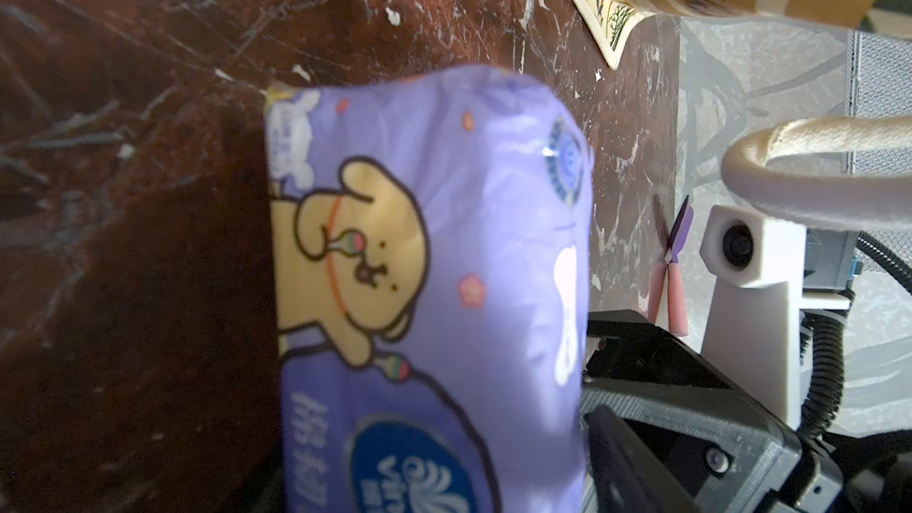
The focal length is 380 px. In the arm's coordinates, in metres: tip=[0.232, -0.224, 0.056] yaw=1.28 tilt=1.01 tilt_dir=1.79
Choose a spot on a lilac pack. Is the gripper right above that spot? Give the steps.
Lilac pack: pixel (430, 190)
Where the gripper would land: (352, 375)
Gap right in the image: about -0.029 m, after correcting for the viewing angle (in raw pixels, the point is right of the landing spot)
Gap up in the image: about 0.055 m
Image right, in the arm's axes = (cos(yaw), sin(yaw)) = (cos(1.28), sin(1.28)) = (0.287, 0.958)
Image up, in the arm's axes = (-sin(yaw), cos(yaw)) = (-0.958, 0.287)
Move = gap right * image right + gap up * image up = -0.029 * (0.287, 0.958) + 0.055 * (-0.958, 0.287) = (-0.061, -0.012) m
Target = tip + move = (0.232, -0.224) + (-0.061, -0.012) = (0.171, -0.236) m
Length of the move = sqrt((-0.061)^2 + (-0.012)^2) = 0.062 m
Lined up (within 0.02 m)? 0.062 >= 0.02, so no
